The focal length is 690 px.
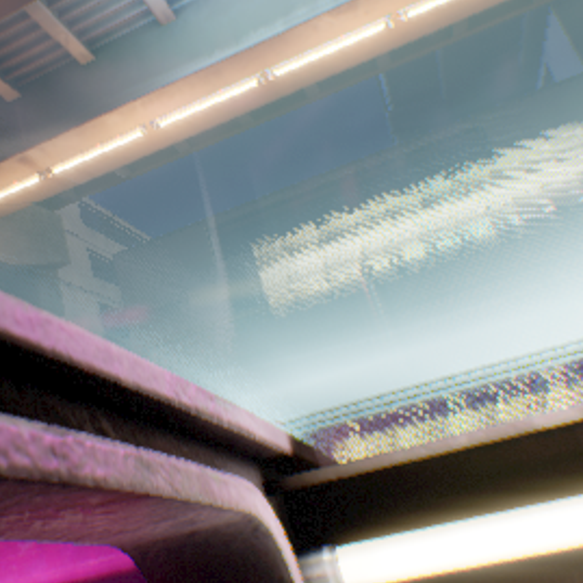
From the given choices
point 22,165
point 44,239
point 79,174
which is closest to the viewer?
point 22,165

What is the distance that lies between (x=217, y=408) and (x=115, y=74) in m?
12.4

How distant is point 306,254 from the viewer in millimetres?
27838

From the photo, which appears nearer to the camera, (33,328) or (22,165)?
(33,328)

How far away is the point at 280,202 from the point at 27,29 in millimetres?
17505

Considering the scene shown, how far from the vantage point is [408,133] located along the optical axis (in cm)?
5410

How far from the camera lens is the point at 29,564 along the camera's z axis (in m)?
6.13

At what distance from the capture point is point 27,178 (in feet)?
44.7

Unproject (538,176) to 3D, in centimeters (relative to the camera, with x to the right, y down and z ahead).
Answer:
(836, -420, 2651)

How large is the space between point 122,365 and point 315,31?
12.2 metres

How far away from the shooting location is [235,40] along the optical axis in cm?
1201

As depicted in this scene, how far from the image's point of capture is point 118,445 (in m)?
0.85

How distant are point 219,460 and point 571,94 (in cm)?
2820

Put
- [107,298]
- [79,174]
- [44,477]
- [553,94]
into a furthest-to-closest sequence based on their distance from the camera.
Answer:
[107,298] > [553,94] > [79,174] > [44,477]

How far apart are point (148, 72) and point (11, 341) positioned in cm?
1256

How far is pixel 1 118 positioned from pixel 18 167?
1.07 metres

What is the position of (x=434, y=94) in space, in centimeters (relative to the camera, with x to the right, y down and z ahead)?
(1008, -1482, 5348)

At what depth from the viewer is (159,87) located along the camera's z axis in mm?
12199

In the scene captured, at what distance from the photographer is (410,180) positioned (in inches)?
1125

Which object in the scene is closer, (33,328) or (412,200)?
(33,328)

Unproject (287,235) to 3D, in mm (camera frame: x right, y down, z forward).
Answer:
(-383, -2432, 29290)

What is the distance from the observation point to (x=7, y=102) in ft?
42.5

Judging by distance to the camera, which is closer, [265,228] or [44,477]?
[44,477]
